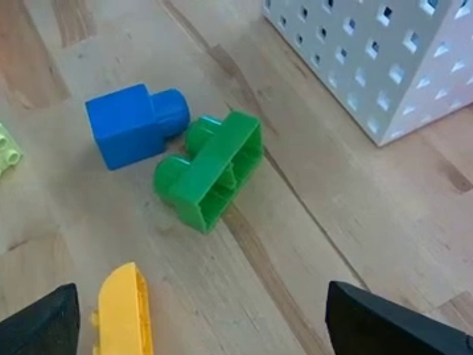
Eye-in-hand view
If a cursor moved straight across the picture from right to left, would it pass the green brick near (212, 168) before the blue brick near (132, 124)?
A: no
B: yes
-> B
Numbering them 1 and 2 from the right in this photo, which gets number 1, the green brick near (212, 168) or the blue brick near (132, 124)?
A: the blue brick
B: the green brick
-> B
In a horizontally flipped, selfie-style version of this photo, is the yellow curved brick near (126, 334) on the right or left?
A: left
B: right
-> B
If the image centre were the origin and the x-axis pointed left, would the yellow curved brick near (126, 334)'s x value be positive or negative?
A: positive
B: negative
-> A
